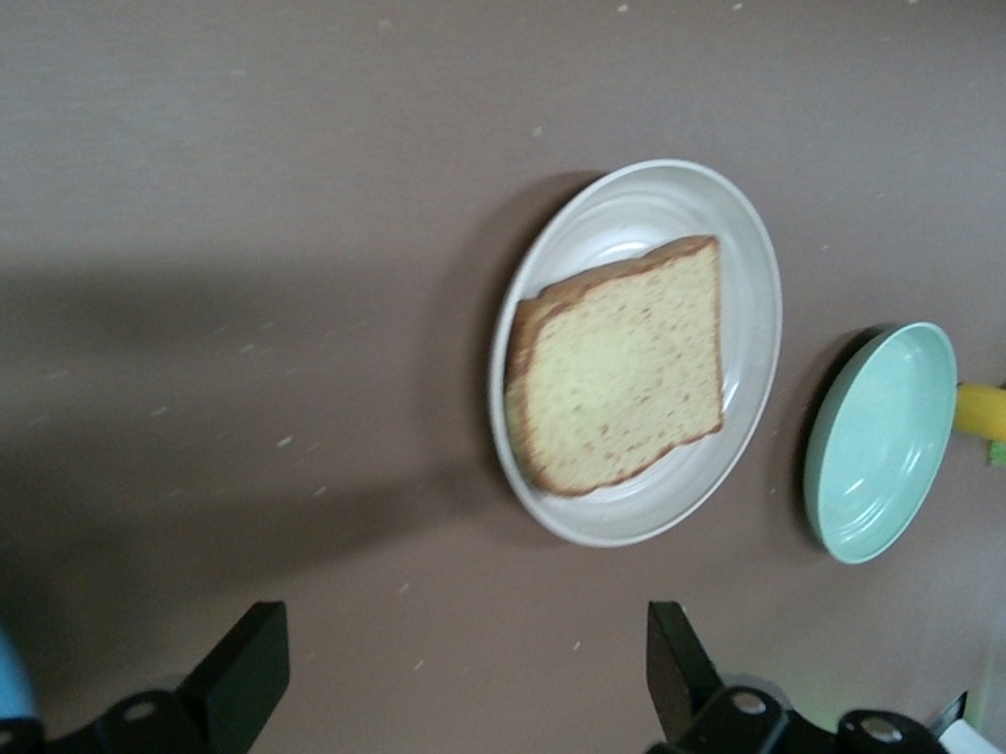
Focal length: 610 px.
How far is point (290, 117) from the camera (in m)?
0.22
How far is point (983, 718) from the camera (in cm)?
90.9
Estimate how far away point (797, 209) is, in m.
0.39
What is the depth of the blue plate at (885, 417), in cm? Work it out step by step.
Physical size ≈ 19.7 cm
Edge pixels: (832, 552), (926, 324)
Apparent size = √((926 - 832)² + (552 - 324)²) = 247 px
Depth = focal length × physical size / apparent size = 610 × 19.7 / 247 = 48.7 cm
